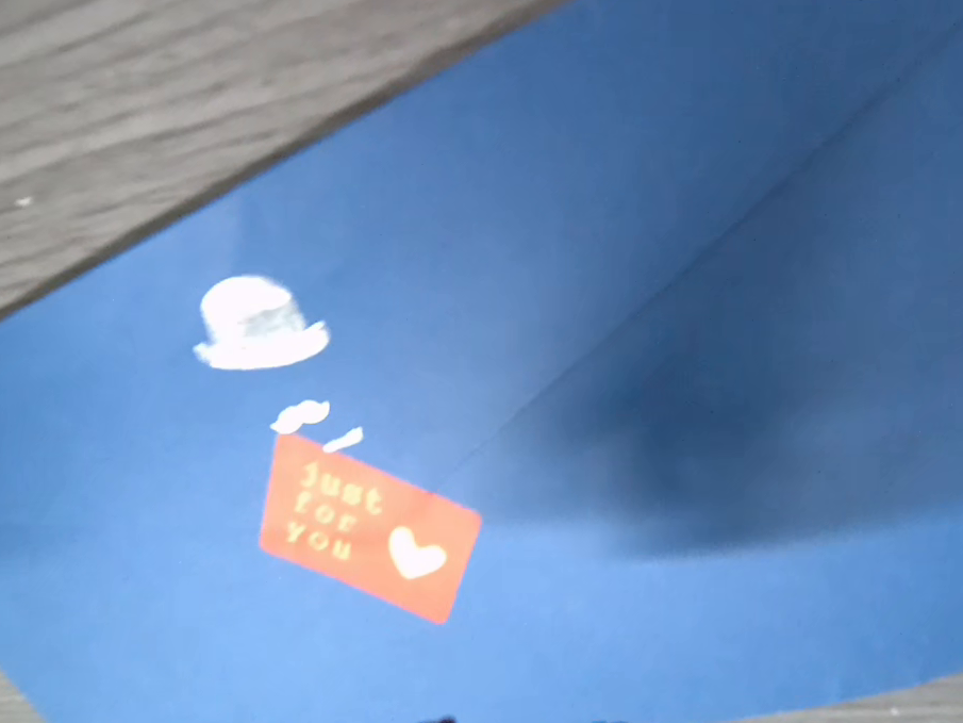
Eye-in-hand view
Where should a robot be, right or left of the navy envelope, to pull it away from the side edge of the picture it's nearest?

left

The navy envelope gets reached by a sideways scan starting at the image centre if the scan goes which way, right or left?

right

